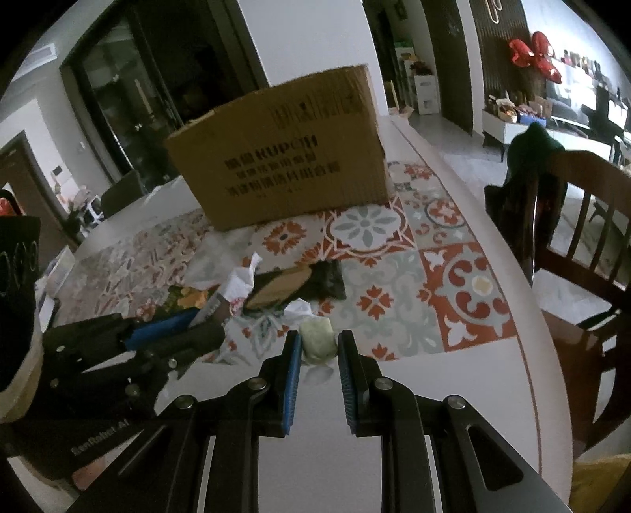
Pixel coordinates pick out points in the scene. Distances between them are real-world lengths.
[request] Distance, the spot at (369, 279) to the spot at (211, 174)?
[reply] 20.5 cm.
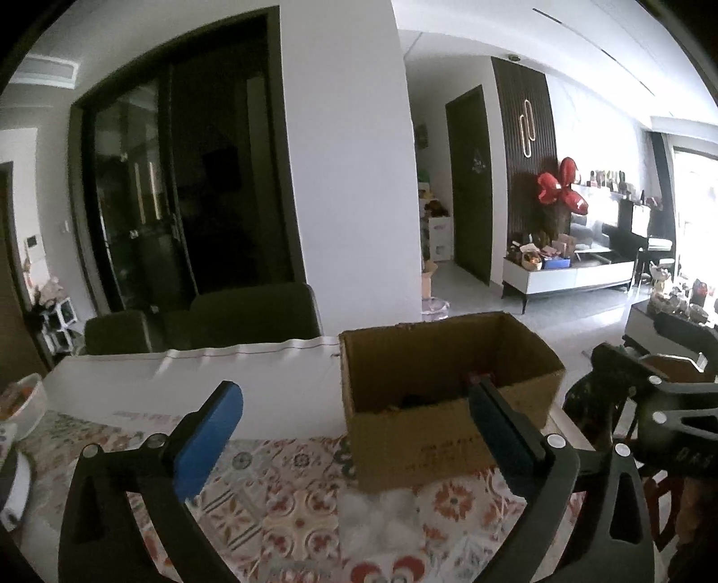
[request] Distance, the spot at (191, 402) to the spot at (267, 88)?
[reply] 138.0 cm.
